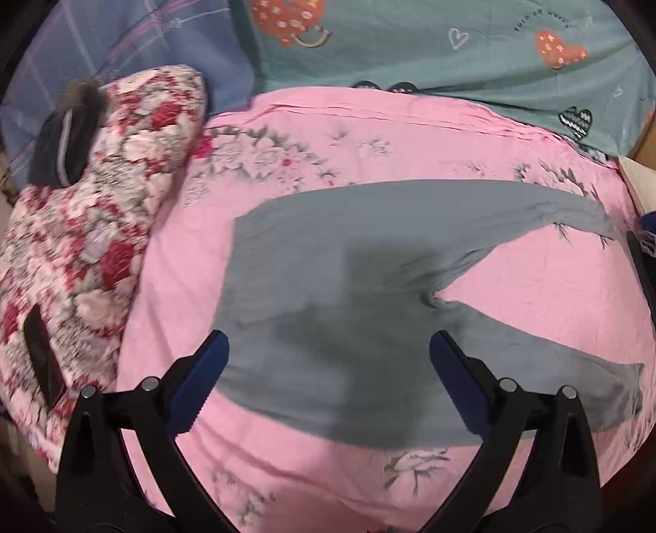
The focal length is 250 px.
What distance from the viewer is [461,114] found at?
1.314 ft

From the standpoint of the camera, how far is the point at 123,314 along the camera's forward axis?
27.0 centimetres

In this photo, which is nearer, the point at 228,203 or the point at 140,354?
the point at 140,354

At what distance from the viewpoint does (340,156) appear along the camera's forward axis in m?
0.379

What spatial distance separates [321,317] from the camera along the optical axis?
0.263m

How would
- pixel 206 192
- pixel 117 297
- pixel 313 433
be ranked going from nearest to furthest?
pixel 313 433 < pixel 117 297 < pixel 206 192

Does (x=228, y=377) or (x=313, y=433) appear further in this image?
(x=228, y=377)

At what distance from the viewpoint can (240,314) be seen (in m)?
0.272

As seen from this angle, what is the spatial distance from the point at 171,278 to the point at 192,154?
0.274 meters

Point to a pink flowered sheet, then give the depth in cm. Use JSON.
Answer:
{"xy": [312, 135], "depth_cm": 40.9}

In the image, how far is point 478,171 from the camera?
0.346m

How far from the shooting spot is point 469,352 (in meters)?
0.229

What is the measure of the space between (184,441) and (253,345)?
152 millimetres

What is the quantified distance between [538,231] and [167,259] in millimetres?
568

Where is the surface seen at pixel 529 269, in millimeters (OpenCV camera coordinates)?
(277, 13, 264)

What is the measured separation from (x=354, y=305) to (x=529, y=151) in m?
0.489

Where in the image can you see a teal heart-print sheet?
[451, 53]

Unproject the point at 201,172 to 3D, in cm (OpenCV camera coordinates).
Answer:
(-22.8, -15.8, 39.4)

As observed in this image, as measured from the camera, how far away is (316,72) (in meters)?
0.446
